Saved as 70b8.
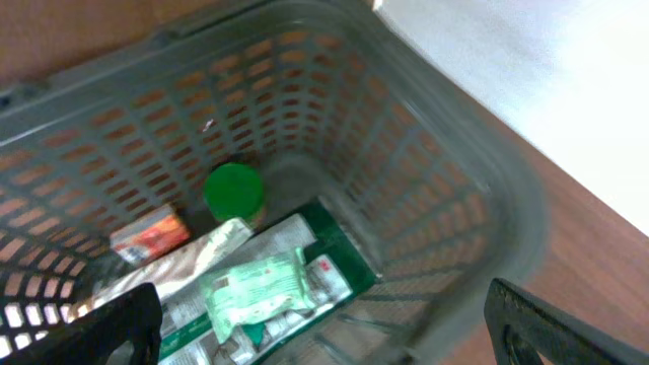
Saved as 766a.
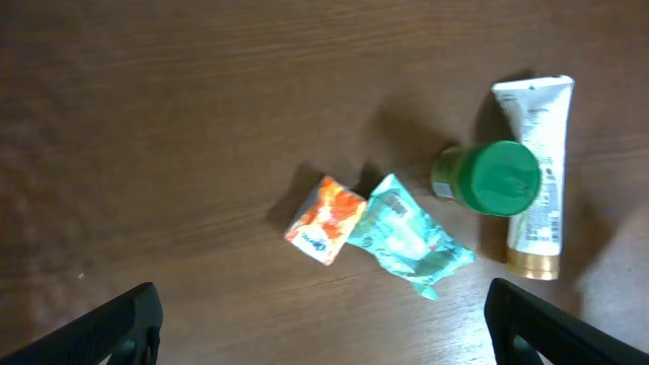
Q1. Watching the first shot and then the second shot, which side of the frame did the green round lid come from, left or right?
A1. left

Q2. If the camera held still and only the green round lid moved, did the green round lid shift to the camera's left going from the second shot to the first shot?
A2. yes

